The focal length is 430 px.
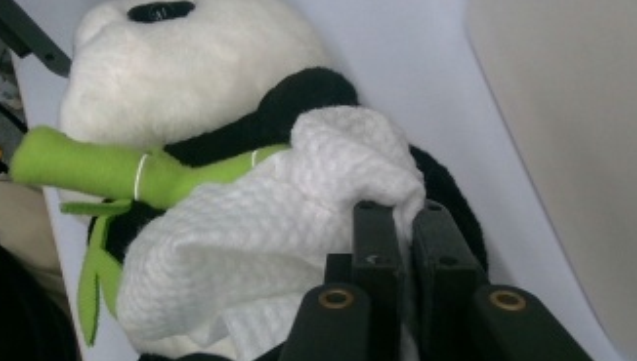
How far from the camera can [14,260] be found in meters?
0.373

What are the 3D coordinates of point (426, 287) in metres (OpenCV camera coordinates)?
(0.020, 0.020, 0.076)

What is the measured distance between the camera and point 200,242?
96 mm

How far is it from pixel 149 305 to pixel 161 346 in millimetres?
16

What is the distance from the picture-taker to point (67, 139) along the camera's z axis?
14.9cm

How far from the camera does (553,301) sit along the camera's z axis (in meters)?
0.211

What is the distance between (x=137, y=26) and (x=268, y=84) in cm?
5.5

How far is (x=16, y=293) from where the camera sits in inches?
13.76

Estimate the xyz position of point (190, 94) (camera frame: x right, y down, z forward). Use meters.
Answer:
(-0.048, -0.033, 0.168)

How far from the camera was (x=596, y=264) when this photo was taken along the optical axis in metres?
0.185

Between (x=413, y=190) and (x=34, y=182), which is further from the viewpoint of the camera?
(x=34, y=182)

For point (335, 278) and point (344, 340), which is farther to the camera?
point (335, 278)

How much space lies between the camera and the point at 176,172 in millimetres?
151

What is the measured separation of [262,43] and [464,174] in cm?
13.7

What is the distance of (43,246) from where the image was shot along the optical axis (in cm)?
38.1

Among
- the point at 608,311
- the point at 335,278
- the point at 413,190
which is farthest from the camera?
the point at 608,311

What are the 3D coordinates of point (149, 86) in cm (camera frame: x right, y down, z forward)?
(-6.2, -3.5, 16.5)

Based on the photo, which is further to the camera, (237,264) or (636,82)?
(636,82)

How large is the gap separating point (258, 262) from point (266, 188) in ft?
0.072

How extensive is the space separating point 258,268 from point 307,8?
0.816 feet

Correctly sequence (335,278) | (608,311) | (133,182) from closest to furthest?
(335,278)
(133,182)
(608,311)

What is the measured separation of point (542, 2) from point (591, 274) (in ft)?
0.419

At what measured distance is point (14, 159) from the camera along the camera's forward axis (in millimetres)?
144
